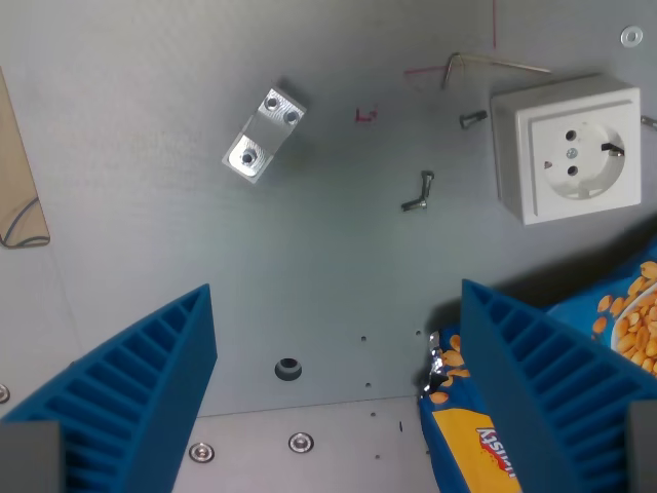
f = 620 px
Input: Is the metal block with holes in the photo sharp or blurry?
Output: Sharp
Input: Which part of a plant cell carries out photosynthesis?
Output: The chloroplast
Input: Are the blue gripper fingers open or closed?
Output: Open
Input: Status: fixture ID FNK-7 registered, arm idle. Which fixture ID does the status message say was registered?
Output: The registered fixture ID is FNK-7.
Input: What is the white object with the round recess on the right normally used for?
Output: It is used to plug electrical devices into the mains power supply.
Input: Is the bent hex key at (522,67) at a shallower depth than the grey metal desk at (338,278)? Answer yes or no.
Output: yes
